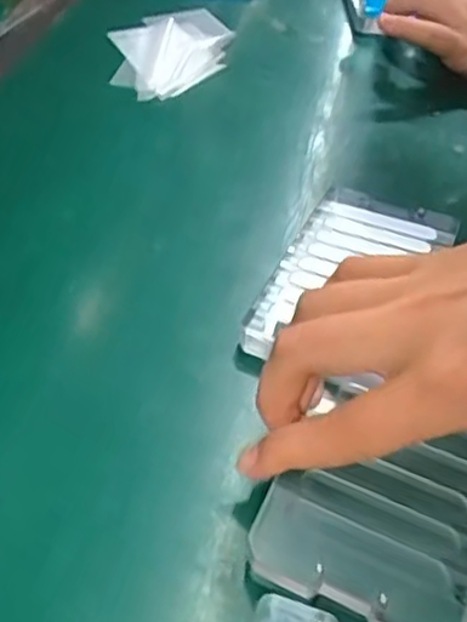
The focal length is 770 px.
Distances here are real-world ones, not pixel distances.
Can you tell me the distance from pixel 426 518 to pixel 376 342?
61 mm

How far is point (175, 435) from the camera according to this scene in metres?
0.31

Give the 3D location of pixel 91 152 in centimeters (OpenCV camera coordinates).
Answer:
(-8.5, -9.6, 45.5)

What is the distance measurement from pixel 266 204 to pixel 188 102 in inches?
4.39

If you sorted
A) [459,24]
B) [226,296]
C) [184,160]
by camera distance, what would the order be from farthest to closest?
[459,24] → [184,160] → [226,296]

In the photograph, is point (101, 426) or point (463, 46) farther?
point (463, 46)

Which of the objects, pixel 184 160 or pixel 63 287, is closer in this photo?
pixel 63 287

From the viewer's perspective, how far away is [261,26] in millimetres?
578

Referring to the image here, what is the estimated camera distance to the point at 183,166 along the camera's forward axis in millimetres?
439

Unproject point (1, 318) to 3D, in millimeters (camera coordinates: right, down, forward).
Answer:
(-106, 3, 347)

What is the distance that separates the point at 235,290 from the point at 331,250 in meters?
0.05

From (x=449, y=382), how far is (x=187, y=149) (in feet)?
0.88

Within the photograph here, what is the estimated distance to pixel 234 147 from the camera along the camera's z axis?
1.497 ft

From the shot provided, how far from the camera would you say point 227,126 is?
47.3cm

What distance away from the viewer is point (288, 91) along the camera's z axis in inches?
19.80

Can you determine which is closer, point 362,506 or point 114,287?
point 362,506

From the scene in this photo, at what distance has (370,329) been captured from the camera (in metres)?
0.25

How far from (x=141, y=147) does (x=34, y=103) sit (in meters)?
0.09

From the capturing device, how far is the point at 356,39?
0.57m

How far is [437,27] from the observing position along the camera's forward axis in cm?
48.2

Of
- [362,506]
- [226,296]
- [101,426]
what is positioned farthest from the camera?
[226,296]

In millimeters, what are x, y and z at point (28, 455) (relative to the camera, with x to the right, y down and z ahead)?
(-83, 58, 308)

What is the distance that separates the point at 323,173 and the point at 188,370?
0.16 meters
